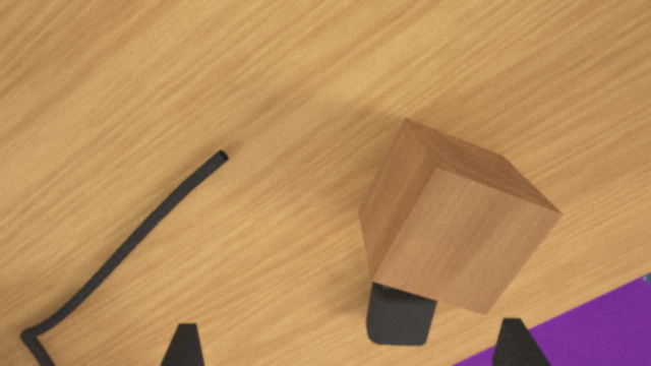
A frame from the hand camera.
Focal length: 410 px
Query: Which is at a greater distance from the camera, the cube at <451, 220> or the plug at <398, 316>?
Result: the plug
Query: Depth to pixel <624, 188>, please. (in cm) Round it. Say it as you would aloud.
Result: twenty-three centimetres
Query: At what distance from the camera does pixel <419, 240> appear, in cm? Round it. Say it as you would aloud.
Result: seventeen centimetres
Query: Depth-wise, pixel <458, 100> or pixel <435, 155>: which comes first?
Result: pixel <435, 155>
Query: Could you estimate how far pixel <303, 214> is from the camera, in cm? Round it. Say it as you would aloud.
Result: twenty-three centimetres
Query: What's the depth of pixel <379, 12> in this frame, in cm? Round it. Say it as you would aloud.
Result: eighteen centimetres
